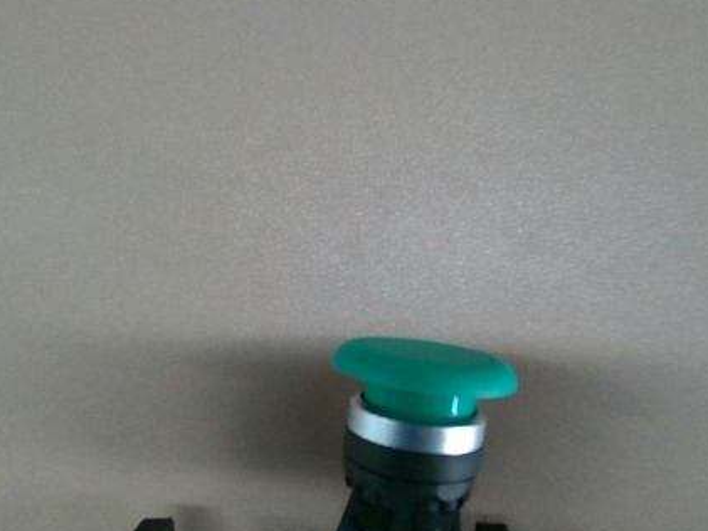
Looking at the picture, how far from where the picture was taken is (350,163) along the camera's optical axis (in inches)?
6.54

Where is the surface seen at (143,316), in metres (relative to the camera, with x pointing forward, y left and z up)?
(0.170, 0.054, -0.013)

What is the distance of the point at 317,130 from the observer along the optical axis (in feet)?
0.55

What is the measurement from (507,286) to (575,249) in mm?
19

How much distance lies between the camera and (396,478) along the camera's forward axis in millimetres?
131

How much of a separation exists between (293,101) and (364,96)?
0.71 inches

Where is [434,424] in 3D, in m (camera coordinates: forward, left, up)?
(0.131, -0.017, -0.033)

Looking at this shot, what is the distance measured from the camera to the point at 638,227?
156 mm

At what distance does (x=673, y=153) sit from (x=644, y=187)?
0.034 feet

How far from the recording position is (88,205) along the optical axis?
0.17 m

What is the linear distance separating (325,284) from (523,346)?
51 millimetres

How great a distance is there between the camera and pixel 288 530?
0.16m

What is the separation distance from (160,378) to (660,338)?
0.410ft

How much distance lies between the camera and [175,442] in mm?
166

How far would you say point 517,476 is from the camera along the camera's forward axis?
0.15m

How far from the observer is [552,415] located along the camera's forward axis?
0.15 m

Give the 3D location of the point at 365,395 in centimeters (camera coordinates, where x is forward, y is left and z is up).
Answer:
(14.1, -0.3, -2.9)

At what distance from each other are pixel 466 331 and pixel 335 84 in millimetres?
70
